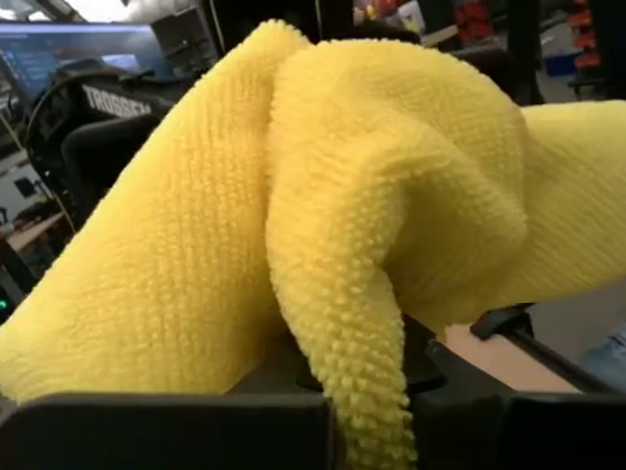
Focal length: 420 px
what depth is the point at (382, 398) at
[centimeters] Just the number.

6.3

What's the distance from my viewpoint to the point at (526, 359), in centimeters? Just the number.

41.5

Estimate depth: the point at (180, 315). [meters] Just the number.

0.081

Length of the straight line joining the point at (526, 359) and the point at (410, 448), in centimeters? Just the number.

41.6

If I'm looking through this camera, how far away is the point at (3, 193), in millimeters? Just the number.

4445

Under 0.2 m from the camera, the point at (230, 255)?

yes

